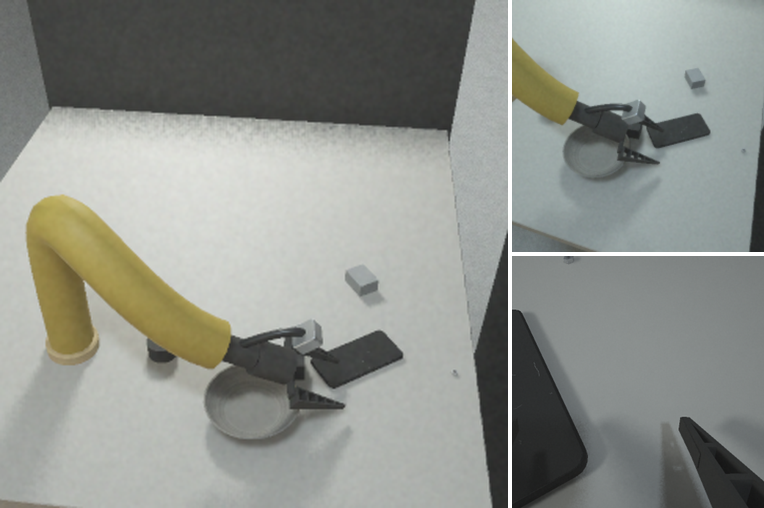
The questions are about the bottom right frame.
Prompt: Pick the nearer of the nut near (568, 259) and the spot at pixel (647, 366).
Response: spot at pixel (647, 366)

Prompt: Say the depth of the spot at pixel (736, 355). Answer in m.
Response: 0.178

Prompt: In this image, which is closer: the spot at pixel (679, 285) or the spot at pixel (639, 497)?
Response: spot at pixel (639, 497)

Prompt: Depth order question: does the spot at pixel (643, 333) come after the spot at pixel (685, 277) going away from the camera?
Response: no

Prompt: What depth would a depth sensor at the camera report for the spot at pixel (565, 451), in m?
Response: 0.132

